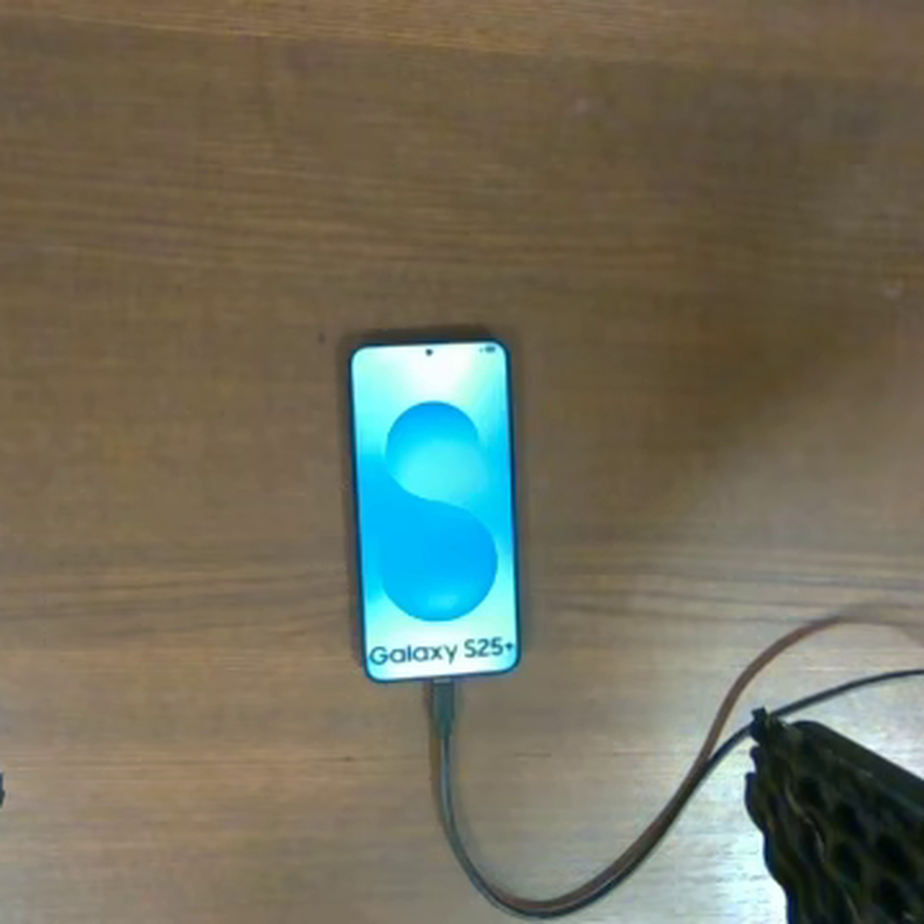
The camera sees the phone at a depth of 39 centimeters.
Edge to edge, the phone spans 7 centimeters.
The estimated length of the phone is 16 centimeters.
